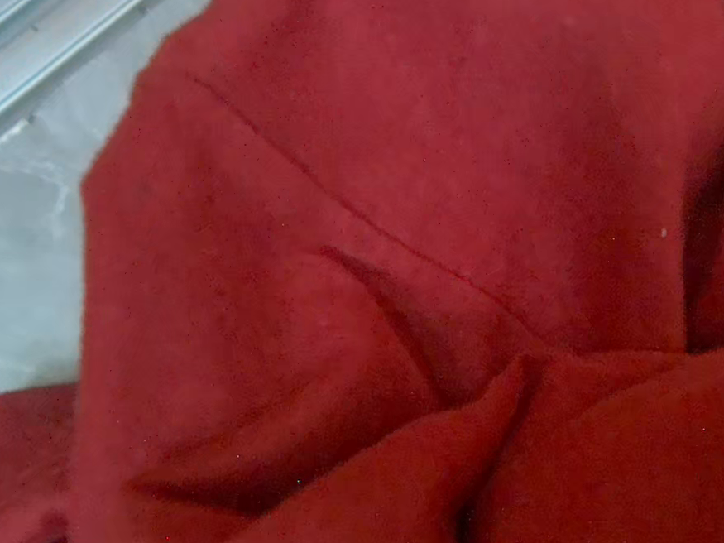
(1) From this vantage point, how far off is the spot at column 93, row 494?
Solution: Approximately 9.2cm
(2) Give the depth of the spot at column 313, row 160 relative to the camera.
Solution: Approximately 11.8cm
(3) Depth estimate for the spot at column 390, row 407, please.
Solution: Approximately 10.0cm
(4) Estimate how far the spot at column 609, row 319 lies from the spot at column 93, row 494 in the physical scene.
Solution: Approximately 9.1cm
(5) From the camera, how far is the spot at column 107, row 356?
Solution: Approximately 10.2cm
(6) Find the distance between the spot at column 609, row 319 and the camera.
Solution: Approximately 10.4cm
